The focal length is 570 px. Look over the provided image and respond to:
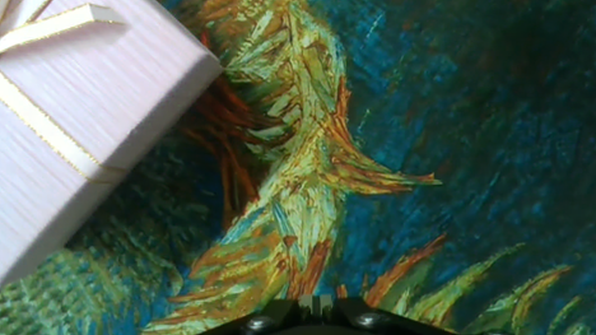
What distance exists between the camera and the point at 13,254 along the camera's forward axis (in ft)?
0.916

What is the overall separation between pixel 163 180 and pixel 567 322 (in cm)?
25.7

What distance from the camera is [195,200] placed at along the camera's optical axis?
34.8 cm

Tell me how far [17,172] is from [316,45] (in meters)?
0.171

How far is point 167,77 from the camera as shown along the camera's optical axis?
27.0 centimetres

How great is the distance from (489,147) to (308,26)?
0.425ft

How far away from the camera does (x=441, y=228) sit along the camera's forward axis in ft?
1.126

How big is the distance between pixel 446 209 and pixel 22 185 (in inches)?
8.96

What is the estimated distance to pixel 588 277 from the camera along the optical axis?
1.121 ft

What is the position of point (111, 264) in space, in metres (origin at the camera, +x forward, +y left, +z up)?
(0.353, 0.111, -0.058)

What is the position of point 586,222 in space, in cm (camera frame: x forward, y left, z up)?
(33.9, -17.3, -3.3)

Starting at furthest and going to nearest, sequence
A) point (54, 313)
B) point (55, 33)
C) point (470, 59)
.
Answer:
point (54, 313) → point (470, 59) → point (55, 33)

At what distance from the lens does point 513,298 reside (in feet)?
1.130

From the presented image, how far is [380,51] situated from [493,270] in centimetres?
14.8

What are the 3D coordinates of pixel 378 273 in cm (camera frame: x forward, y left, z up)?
(34.7, -4.9, -6.4)

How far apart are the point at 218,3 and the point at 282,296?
178 mm

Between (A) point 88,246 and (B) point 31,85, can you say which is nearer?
(B) point 31,85

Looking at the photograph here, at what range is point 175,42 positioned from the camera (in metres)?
0.269

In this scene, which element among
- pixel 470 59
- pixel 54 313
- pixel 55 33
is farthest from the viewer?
pixel 54 313

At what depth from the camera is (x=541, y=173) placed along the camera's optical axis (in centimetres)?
33.8

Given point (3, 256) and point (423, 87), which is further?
point (423, 87)

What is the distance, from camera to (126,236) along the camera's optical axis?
0.351 metres
